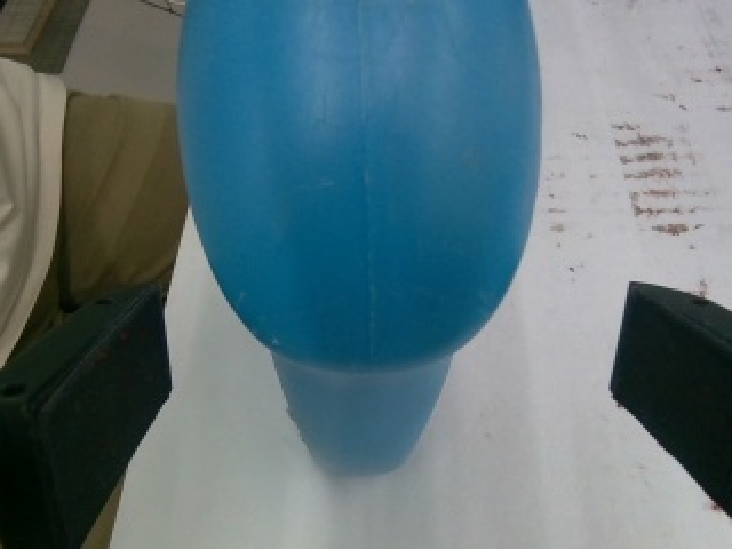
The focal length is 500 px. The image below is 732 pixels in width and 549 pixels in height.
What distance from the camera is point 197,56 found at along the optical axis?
62 mm

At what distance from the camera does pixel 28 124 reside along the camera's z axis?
1.140 ft

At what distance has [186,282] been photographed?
232mm

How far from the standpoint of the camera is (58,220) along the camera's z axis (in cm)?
34.2

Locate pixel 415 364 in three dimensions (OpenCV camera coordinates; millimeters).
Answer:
(7, 13, 70)

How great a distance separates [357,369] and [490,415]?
6.04 inches

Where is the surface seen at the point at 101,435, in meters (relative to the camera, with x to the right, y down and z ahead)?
(-0.038, 0.023, 0.069)

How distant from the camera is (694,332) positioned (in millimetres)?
78

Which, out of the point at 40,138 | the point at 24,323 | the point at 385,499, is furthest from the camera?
the point at 40,138

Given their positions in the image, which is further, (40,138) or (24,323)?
(40,138)

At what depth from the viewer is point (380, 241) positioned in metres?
0.060

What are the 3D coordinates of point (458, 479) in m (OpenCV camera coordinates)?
(0.036, 0.079, 0.194)

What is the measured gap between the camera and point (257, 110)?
0.188ft

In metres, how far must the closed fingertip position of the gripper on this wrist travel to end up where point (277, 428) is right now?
0.113

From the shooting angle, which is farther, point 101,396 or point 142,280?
point 142,280

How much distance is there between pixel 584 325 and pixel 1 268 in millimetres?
326

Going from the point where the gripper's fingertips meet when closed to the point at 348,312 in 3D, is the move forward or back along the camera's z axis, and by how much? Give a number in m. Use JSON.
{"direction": "back", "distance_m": 0.049}

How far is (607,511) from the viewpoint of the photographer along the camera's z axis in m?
0.190

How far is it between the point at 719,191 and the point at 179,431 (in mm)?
284

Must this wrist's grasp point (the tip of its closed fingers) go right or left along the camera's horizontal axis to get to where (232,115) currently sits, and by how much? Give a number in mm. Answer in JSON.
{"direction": "left", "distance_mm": 19}

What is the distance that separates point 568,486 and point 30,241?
343 millimetres

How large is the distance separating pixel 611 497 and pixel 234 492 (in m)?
0.144

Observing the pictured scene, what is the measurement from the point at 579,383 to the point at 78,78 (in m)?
1.405

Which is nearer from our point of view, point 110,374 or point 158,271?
point 110,374

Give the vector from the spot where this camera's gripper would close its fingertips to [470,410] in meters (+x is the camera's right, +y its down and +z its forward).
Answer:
(0.039, 0.050, 0.095)

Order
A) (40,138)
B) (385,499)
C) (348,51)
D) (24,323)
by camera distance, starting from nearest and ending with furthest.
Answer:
(348,51), (385,499), (24,323), (40,138)

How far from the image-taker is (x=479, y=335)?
0.223m
